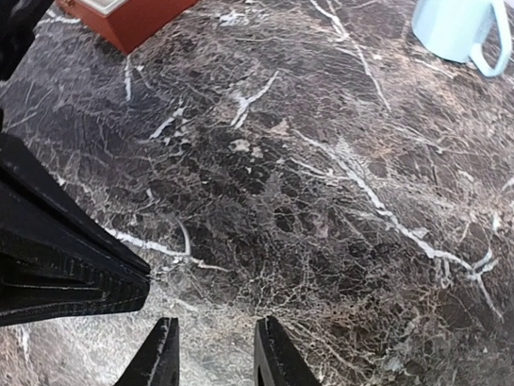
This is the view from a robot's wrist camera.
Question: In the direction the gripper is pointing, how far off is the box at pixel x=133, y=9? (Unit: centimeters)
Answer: The forward offset of the box at pixel x=133, y=9 from the gripper's fingertips along the tool axis is 27.8 centimeters.

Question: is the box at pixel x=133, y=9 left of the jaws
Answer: Yes.

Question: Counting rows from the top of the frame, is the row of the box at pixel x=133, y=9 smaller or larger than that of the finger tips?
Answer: The row number is smaller for the box at pixel x=133, y=9.

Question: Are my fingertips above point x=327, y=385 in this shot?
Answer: Yes.

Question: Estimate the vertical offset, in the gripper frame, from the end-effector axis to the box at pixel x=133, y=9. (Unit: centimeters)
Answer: The TCP, moving up or down in the end effector's frame to center on the box at pixel x=133, y=9, needs to go 10.4 centimeters up.

